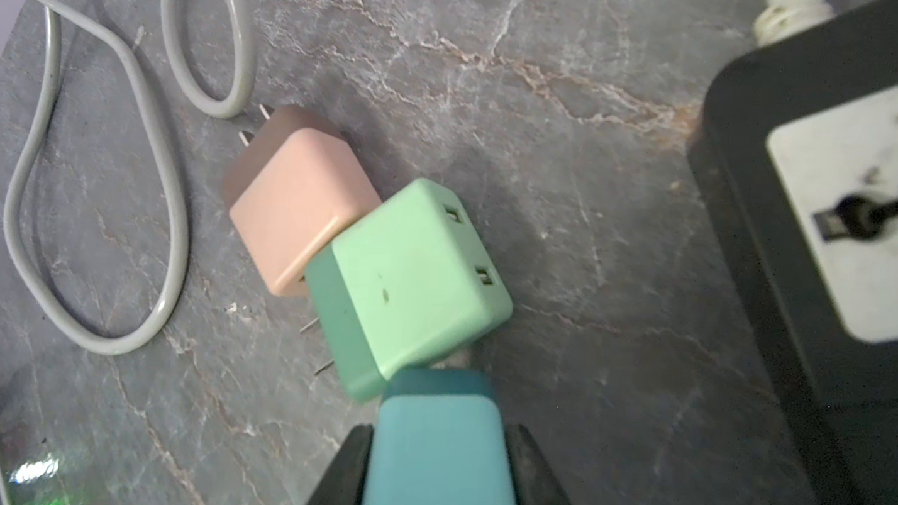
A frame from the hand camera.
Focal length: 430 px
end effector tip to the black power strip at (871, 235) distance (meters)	0.09
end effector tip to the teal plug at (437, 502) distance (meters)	0.03
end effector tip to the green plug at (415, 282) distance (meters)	0.04
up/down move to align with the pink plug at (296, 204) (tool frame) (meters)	0.03 up
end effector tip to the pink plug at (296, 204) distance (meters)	0.07
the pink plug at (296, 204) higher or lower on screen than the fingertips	higher
